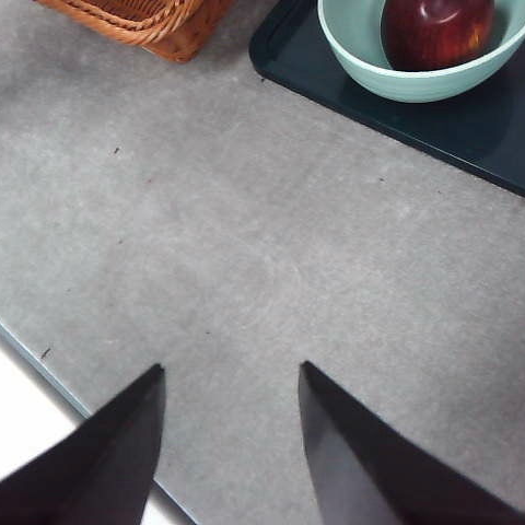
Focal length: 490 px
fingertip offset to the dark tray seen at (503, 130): right by 16.0 cm / up by 3.8 cm / forward by 19.3 cm
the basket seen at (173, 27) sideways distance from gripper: left by 3.7 cm
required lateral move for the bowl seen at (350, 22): right
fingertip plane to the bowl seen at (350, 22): 24.0 cm
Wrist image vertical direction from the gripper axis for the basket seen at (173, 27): up
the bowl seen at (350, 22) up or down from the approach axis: up
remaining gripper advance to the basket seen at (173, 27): 25.0 cm
